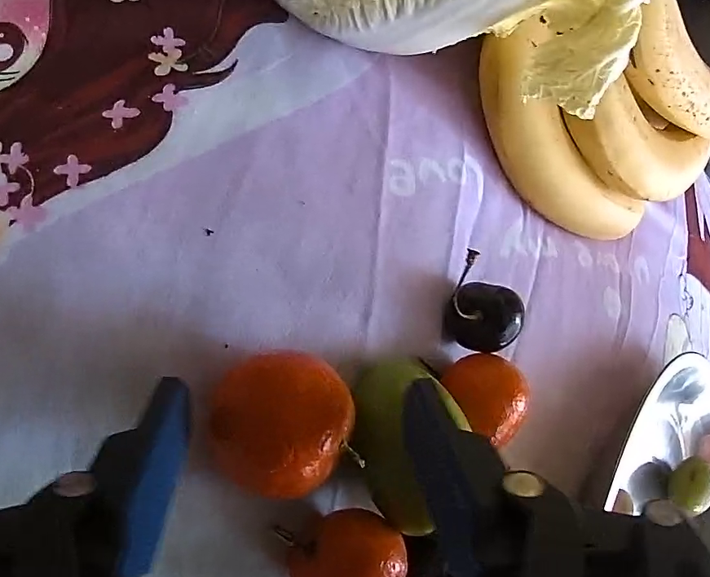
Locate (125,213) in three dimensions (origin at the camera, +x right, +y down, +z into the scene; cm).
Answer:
(-6.6, -2.1, 13.2)

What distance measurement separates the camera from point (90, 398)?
0.12m

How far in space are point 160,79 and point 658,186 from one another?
0.23 m

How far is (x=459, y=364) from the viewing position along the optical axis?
174 mm

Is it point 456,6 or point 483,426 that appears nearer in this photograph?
point 456,6

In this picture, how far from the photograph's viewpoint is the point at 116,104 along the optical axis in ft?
0.44

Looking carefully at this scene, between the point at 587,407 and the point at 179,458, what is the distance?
20.2 cm

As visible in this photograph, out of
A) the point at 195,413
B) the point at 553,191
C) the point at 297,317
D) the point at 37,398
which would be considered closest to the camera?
the point at 37,398

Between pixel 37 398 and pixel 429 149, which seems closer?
pixel 37 398

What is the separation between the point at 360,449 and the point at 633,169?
176 mm

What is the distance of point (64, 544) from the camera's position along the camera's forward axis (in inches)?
2.43

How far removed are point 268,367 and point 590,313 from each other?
18.7cm

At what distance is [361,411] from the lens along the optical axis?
148 mm

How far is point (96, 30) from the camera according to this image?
0.13m

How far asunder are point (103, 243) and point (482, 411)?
5.12 inches

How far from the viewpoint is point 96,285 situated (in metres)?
0.12

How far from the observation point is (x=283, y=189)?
0.16 meters

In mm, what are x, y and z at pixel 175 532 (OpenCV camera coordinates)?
(-49, 71, 124)

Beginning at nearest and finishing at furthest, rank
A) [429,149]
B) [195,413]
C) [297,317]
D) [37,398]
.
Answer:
[37,398]
[195,413]
[297,317]
[429,149]

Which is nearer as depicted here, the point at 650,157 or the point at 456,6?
the point at 456,6

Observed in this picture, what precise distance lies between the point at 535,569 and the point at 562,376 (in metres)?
0.17

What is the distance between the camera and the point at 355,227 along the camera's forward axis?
0.17 meters

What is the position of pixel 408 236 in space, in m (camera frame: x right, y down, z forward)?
(0.020, -0.019, 0.183)
